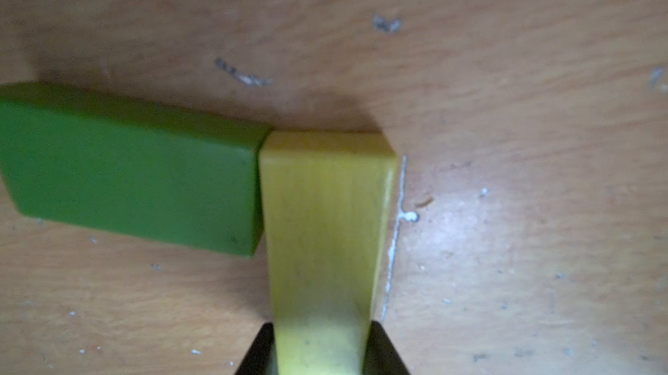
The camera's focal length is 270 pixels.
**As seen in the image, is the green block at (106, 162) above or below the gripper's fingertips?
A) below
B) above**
B

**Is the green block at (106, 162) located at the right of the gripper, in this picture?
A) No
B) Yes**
A

